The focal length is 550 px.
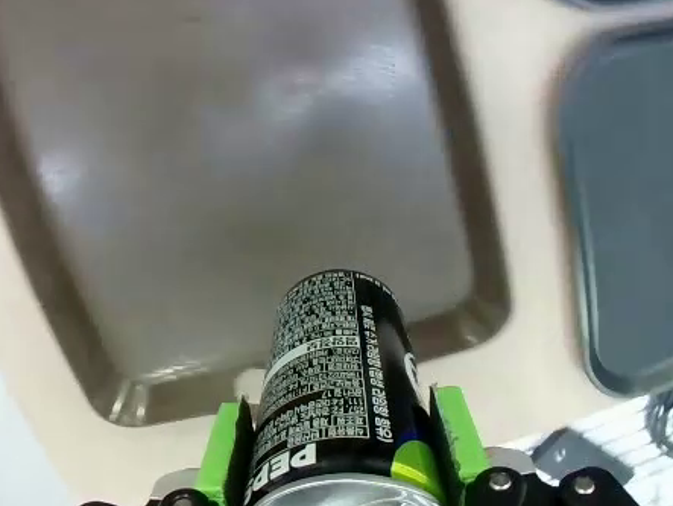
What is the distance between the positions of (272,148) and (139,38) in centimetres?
10.2

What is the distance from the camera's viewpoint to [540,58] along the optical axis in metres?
0.30

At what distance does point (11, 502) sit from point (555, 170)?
0.54 meters

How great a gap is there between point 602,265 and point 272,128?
230mm

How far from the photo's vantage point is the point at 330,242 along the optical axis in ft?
1.08

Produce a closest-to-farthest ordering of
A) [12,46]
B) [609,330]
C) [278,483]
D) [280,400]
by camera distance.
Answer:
1. [278,483]
2. [280,400]
3. [12,46]
4. [609,330]

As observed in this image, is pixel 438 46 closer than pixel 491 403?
Yes

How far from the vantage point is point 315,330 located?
15.2 centimetres

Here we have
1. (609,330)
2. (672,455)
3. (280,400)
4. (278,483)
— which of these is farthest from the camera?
(672,455)

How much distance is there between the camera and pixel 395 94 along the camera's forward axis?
301 mm

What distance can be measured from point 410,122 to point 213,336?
186 millimetres

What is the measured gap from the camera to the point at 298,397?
0.416ft

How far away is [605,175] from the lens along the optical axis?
31.8 centimetres

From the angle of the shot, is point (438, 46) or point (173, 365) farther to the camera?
point (173, 365)

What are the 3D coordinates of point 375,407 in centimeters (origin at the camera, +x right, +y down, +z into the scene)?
(0.9, 3.5, 12.1)

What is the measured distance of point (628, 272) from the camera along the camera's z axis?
1.118ft

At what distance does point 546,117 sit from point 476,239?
86mm

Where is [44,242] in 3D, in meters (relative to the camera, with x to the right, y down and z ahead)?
(-0.189, -0.009, 0.322)

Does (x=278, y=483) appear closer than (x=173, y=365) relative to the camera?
Yes

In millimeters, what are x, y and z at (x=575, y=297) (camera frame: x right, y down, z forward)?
(162, 29, 349)

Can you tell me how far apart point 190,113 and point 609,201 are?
264 mm

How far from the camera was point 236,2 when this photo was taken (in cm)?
28.1

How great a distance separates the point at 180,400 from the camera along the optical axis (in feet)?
1.18
